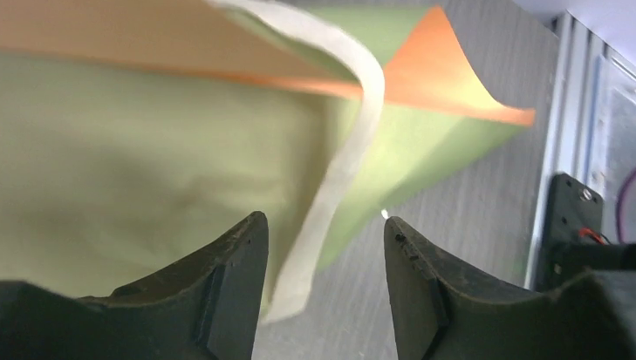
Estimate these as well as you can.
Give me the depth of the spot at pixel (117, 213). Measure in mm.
About 210 millimeters from the camera.
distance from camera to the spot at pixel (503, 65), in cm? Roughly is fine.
Close to 38 centimeters.
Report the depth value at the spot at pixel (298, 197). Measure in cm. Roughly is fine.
It's about 24 centimeters away.
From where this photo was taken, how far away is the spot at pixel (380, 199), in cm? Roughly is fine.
27 centimeters.
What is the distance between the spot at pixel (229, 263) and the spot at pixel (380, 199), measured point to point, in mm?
Just about 192 millimeters.
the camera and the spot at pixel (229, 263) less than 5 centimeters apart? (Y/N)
N
